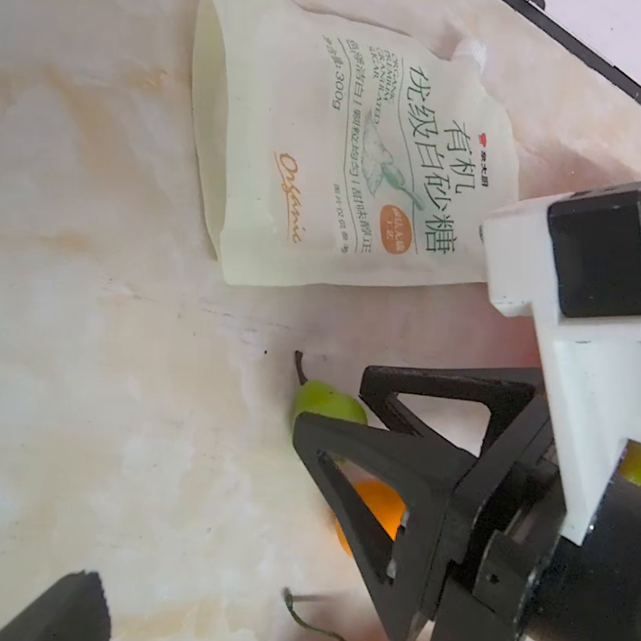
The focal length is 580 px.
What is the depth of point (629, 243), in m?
0.146
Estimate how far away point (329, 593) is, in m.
0.251
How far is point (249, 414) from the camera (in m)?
0.244
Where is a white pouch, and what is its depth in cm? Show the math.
Location: (352, 138)
Edges: (354, 283), (355, 22)
Span in the image = sqrt((355 - 354)**2 + (283 - 22)**2) = 261 px
True span ~ 12.8 cm
Depth = focal length * true span / span in the image = 580 * 12.8 / 261 = 28.4 cm
